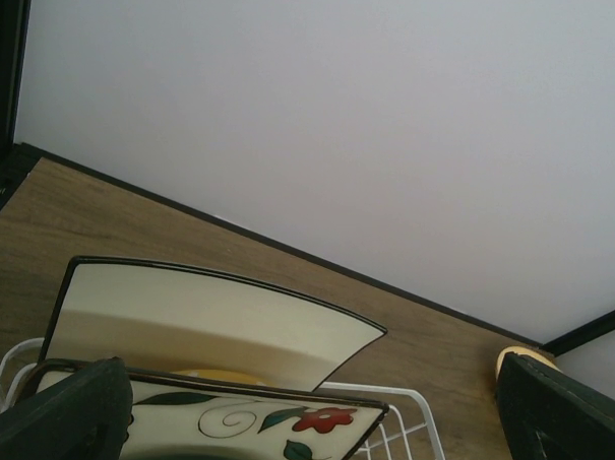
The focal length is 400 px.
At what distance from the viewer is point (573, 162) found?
599mm

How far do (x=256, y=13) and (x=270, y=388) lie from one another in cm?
39.0

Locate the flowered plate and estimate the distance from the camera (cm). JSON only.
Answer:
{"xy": [236, 419], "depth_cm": 24.2}

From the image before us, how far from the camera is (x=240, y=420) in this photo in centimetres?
24.4

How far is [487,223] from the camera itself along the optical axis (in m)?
0.682

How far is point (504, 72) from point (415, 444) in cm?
51.1

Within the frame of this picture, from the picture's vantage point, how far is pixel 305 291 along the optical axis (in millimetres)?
622

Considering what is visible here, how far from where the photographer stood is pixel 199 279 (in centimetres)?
23.9

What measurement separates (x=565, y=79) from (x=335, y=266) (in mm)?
445

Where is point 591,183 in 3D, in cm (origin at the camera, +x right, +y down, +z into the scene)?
(45.5, -7.5, 62.8)

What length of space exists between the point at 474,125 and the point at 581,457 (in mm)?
546

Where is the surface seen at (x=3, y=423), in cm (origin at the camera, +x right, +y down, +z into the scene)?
(-4.8, 3.1, 6.2)

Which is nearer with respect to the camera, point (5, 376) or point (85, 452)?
point (85, 452)

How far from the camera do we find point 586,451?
0.212ft

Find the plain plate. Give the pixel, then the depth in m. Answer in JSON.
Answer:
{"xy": [205, 318], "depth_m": 0.262}

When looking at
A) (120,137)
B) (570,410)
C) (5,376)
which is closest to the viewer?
(570,410)

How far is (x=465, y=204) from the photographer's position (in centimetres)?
64.9

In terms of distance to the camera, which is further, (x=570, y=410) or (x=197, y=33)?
(x=197, y=33)

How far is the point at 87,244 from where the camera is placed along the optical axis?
0.471 m
